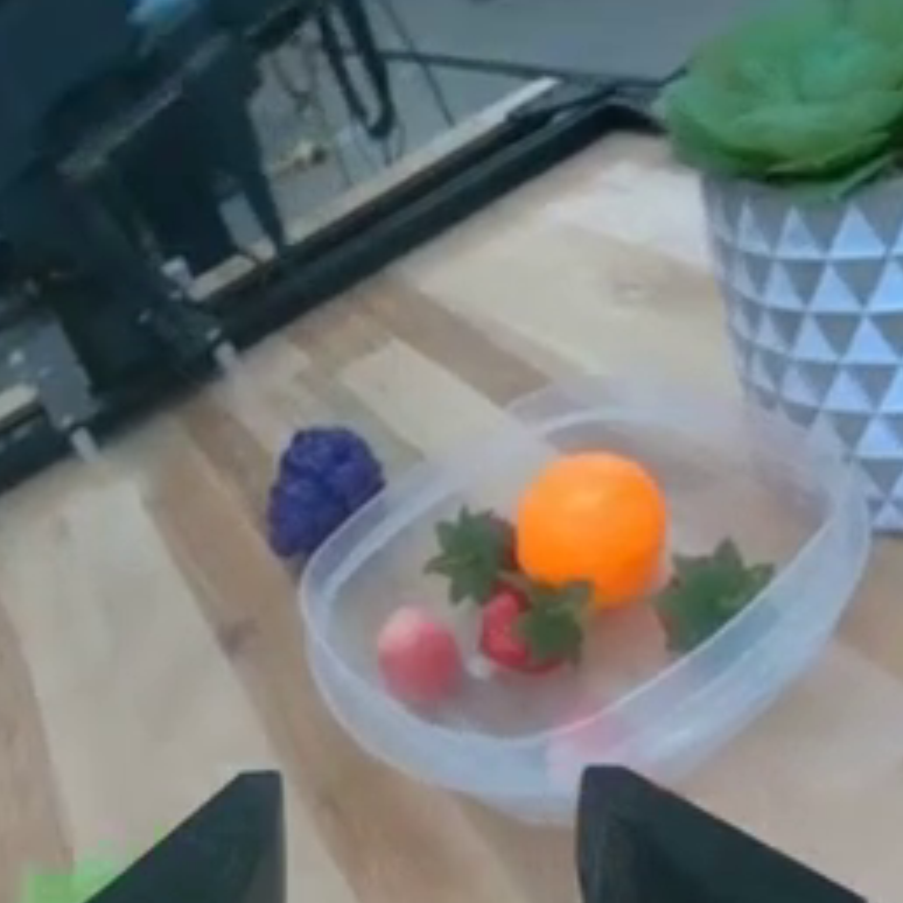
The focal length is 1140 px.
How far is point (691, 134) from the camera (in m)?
0.346
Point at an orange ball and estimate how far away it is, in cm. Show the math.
Position in the image: (589, 509)
Opposite edges: (568, 582), (626, 458)
Span in the image = √((626 - 568)² + (582 - 458)²) = 137 px
True span ≈ 4.8 cm
Depth = focal length · true span / span in the image = 1140 · 4.8 / 137 = 39.9 cm
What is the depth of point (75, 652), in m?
0.553
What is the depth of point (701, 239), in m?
0.603
